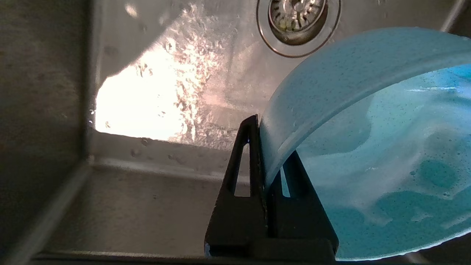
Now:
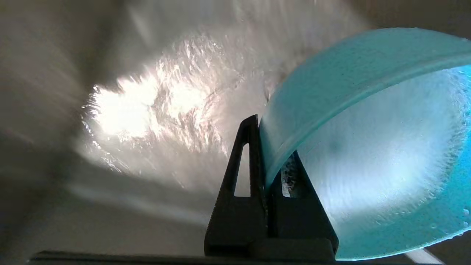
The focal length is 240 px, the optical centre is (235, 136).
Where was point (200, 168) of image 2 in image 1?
[208, 125]
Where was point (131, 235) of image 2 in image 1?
[152, 197]
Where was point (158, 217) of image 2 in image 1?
[178, 180]
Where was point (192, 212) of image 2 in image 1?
[211, 173]
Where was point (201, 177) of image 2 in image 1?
[211, 134]
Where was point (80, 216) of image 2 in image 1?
[103, 185]
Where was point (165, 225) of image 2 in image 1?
[185, 186]
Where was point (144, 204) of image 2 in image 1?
[162, 170]
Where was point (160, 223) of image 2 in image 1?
[180, 185]
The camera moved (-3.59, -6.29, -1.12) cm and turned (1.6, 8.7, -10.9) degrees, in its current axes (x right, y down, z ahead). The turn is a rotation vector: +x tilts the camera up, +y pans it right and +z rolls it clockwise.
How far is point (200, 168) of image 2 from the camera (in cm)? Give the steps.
Same point in image 1: (208, 125)
Lens distortion: small
Corrected for the turn = (208, 125) rotated by (-1.6, -8.7, 10.9) degrees = (172, 123)
Parallax in y = 123 - 168 = -45 px
Pixels from centre = 123 - 136 = -13 px
Depth = (focal length · move down - pixels from centre · move ahead) / parallax = (240 · (-6.29) - (-13) · (-1.12)) / (-45) = (-1509.6 - 14.56) / (-45) = -1524.16 / (-45) = 33.9 cm
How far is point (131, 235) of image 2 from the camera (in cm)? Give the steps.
Same point in image 1: (152, 197)
Lens distortion: small
Corrected for the turn = (152, 197) rotated by (-1.6, -8.7, 10.9) degrees = (96, 187)
Parallax in y = 187 - 235 = -48 px
Pixels from centre = 187 - 136 = 51 px
Depth = (focal length · move down - pixels from centre · move ahead) / parallax = (240 · (-6.29) - 51 · (-1.12)) / (-48) = (-1509.6 - (-57.12)) / (-48) = -1452.48 / (-48) = 30.3 cm
